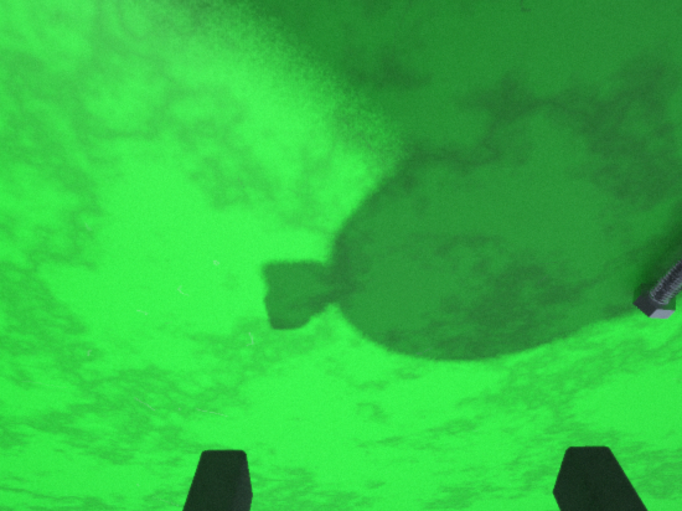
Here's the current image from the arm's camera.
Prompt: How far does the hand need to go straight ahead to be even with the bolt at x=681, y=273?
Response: 1.6 inches.

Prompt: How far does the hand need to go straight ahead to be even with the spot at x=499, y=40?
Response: 1.0 inches.

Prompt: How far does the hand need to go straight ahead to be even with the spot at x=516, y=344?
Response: 2.3 inches.

